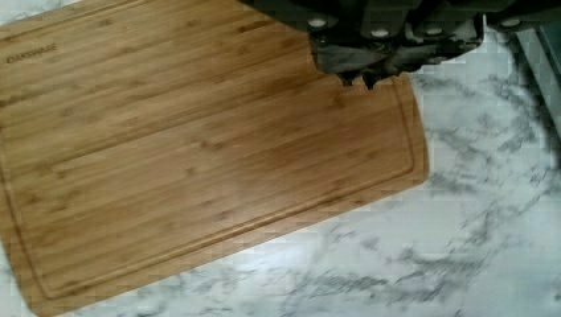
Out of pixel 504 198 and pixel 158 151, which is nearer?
pixel 158 151

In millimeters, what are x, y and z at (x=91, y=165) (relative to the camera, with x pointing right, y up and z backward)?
(-188, -11, -394)

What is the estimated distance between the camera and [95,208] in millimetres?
389

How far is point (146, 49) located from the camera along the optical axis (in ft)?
1.360

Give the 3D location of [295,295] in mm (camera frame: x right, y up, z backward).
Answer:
(9, -138, -400)

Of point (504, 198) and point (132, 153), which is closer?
point (132, 153)

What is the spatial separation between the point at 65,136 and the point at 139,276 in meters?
0.154

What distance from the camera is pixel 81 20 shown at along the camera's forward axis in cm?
41.9

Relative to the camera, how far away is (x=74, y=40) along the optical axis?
0.415 m

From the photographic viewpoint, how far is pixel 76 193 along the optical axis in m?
0.390

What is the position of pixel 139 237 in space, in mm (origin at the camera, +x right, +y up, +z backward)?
(-139, -79, -388)

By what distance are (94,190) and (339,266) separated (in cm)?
24.8

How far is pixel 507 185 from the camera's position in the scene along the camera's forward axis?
430 mm

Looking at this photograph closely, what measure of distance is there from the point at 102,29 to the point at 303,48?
20.6 centimetres

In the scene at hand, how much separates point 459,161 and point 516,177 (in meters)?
0.063

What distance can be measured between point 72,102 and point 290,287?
0.282m

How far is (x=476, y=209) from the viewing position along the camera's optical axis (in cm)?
42.4

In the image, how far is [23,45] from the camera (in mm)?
413

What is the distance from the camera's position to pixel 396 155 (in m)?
0.408

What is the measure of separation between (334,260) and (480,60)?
0.271m

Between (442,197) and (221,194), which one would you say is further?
(442,197)
